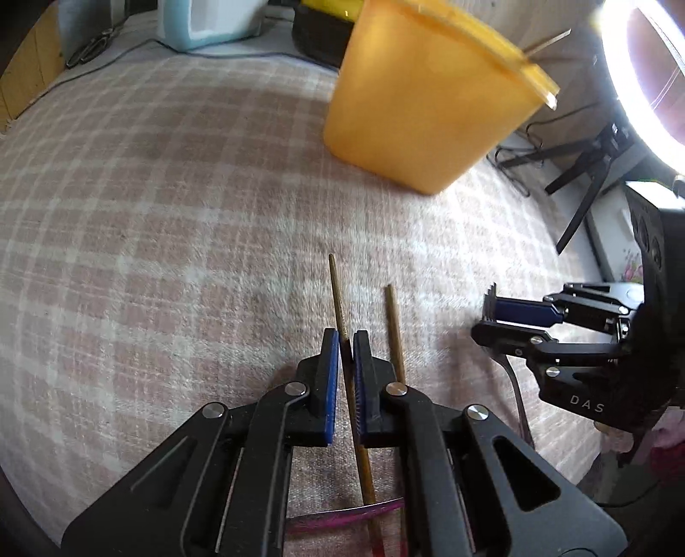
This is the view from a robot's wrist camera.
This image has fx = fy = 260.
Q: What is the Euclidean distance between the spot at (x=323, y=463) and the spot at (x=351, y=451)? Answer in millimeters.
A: 19 mm
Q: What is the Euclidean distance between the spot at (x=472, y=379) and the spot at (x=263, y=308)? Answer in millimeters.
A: 160 mm
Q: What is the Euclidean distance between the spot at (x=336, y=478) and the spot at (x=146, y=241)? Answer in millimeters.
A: 187 mm
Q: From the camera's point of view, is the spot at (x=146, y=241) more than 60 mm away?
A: yes
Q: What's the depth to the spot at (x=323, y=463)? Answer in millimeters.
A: 124 mm
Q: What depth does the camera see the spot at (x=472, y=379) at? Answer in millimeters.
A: 174 mm
